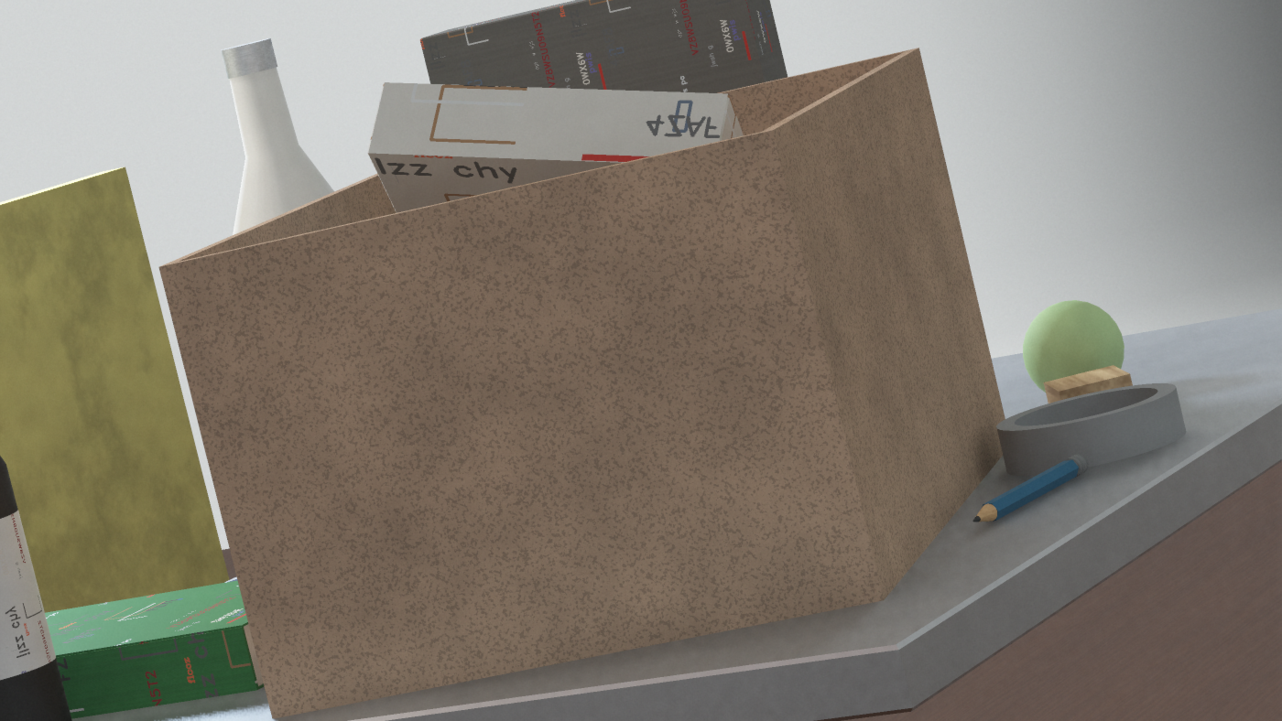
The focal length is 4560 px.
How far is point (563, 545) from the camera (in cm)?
210.1
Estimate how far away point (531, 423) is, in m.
2.095
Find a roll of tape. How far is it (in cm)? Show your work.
Location: (1091, 428)
Edge pixels: (1001, 450), (1180, 409)
Size in pixels = √((1180 − 1001)² + (450 − 409)²) = 184 px
Actual size ≈ 9.4 cm
Depth = focal length × actual size ÷ size in pixels = 4560 × 9.4 ÷ 184 = 233.0 cm
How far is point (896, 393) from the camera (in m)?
2.192
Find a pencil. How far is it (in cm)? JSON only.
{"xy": [1032, 489], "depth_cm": 224.5}
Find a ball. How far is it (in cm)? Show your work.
Location: (1070, 341)
Edge pixels: (1023, 356), (1117, 326)
Size in pixels = √((1117 − 1023)² + (356 − 326)²) = 99 px
Actual size ≈ 5.5 cm
Depth = focal length × actual size ÷ size in pixels = 4560 × 5.5 ÷ 99 = 253.3 cm
